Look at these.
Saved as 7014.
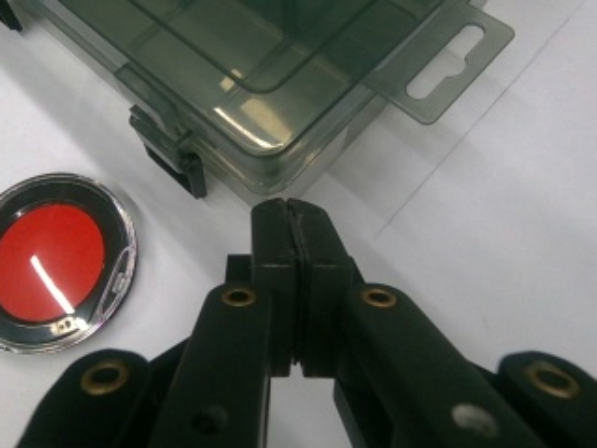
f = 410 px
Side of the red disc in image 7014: left.
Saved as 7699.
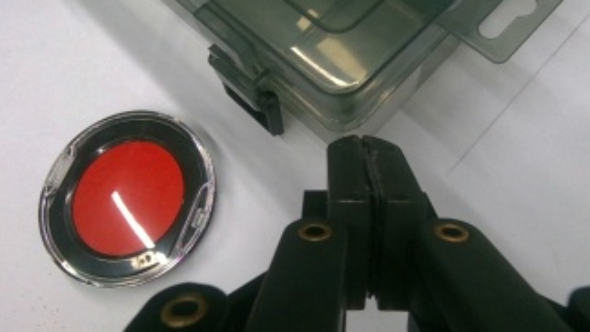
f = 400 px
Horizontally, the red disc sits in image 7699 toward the left.
